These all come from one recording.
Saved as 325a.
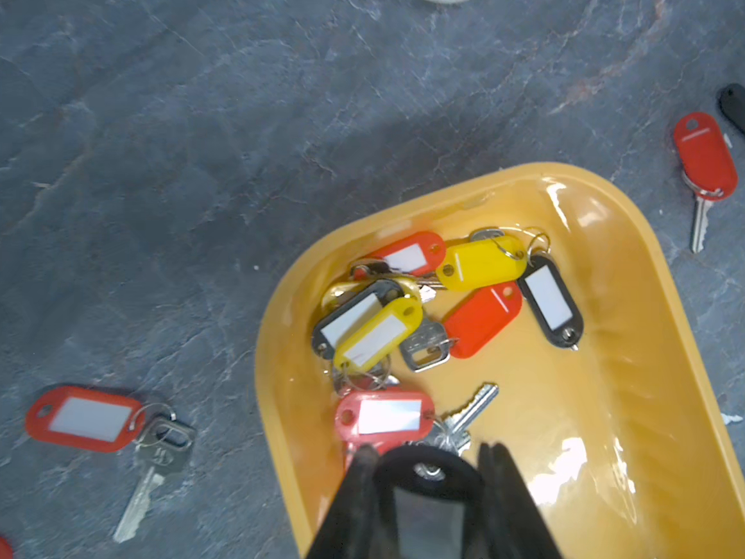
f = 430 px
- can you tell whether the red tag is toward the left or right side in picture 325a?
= left
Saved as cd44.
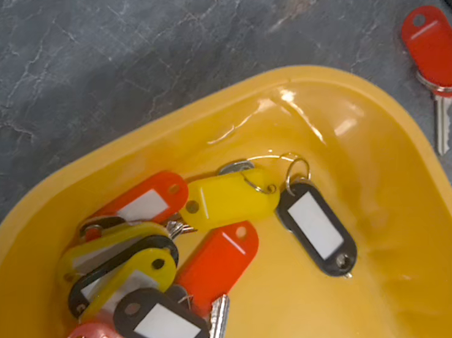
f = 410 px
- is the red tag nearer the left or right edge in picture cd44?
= right
